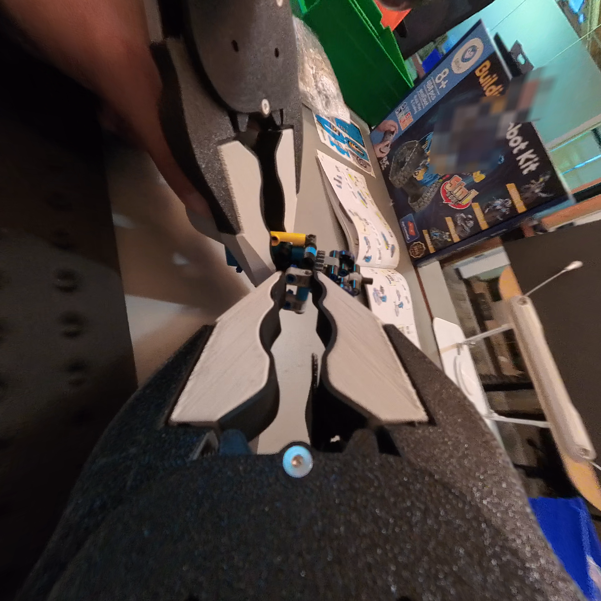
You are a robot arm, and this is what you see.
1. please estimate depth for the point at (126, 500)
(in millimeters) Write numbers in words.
Forty-nine millimetres.
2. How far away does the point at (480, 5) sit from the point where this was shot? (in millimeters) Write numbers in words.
Eight hundred forty-nine millimetres.
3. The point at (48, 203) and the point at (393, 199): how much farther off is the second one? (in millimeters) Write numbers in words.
Four hundred one millimetres.
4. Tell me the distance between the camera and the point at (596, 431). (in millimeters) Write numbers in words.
Three hundred five millimetres.
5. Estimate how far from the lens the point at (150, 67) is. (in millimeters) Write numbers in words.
One hundred five millimetres.
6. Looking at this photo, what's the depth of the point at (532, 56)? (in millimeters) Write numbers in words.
Three thousand seventy-seven millimetres.
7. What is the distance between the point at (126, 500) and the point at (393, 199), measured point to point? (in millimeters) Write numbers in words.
Five hundred eighty-one millimetres.
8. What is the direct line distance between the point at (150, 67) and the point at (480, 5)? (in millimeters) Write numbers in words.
One thousand three hundred forty-four millimetres.
